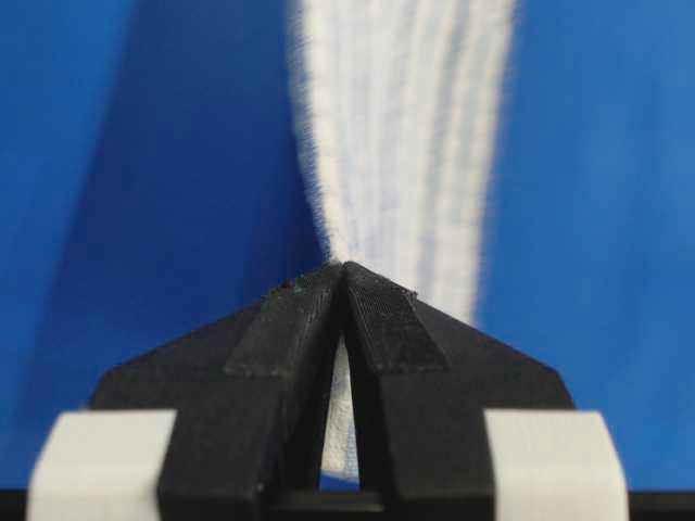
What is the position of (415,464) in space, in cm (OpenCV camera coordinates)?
(0.9, 2.5, 8.2)

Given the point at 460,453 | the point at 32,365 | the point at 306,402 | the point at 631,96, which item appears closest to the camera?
the point at 460,453

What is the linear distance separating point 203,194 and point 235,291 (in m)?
0.040

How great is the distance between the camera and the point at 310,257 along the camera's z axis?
10.68 inches

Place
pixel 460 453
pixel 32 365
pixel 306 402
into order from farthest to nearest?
1. pixel 32 365
2. pixel 306 402
3. pixel 460 453

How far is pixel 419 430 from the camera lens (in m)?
0.087

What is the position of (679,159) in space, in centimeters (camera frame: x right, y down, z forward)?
(15.8, -4.5, 31.6)

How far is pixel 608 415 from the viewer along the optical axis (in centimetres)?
27.7

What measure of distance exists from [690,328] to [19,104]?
11.41 inches

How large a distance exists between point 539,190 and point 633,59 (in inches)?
3.47

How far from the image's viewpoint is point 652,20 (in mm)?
331

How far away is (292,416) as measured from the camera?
10.2 centimetres

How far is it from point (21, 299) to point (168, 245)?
0.056m

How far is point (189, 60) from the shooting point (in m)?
0.282

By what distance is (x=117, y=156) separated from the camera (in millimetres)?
271

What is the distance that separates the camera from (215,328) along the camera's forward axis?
113 mm

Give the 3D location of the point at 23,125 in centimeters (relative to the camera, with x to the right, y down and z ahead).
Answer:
(-12.1, -5.1, 26.7)

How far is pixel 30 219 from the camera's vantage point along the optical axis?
260 millimetres

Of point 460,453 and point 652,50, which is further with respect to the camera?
point 652,50

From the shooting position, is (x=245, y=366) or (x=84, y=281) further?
(x=84, y=281)

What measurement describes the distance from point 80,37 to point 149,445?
0.243 metres

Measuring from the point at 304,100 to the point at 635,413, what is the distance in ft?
0.611

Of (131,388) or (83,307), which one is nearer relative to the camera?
(131,388)
